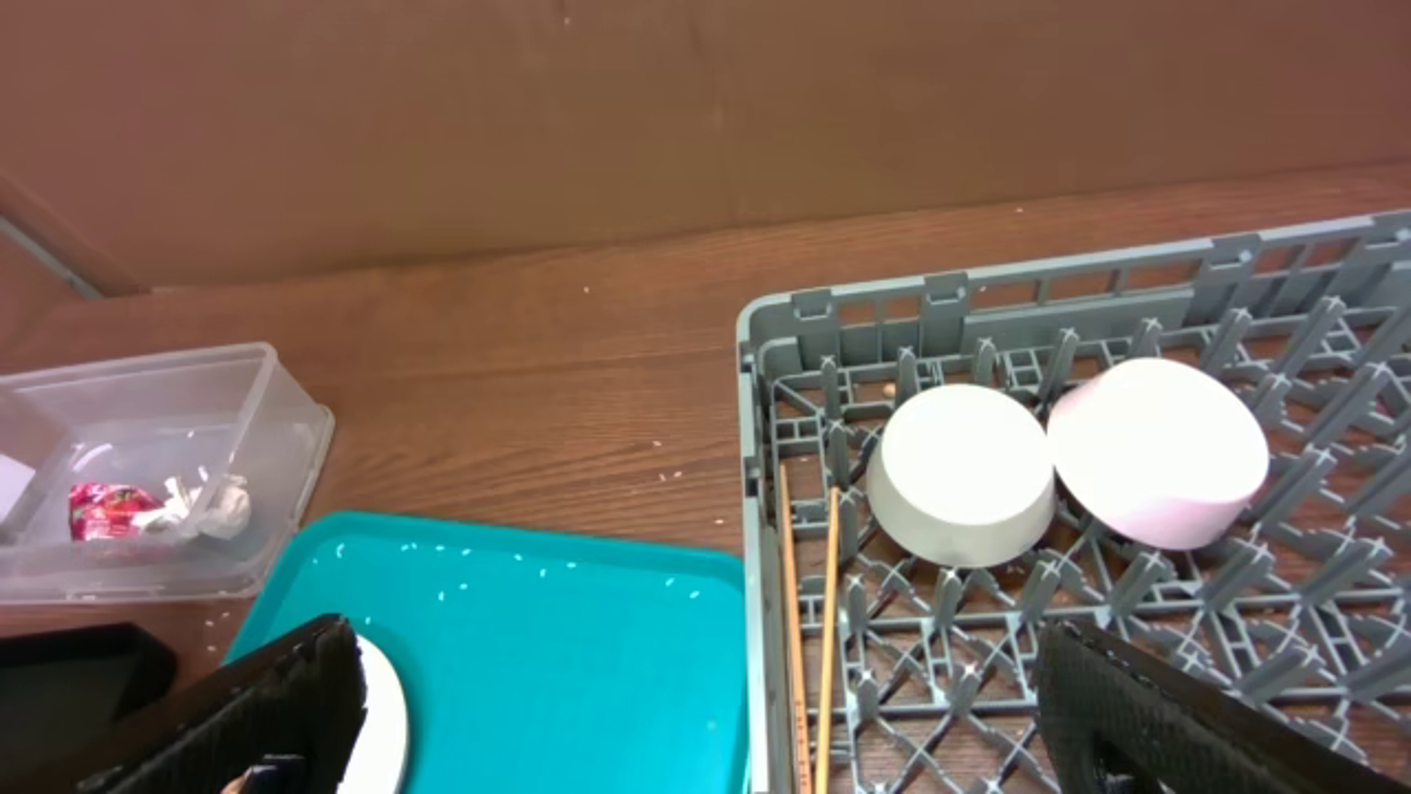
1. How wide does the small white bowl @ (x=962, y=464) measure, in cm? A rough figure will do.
11 cm
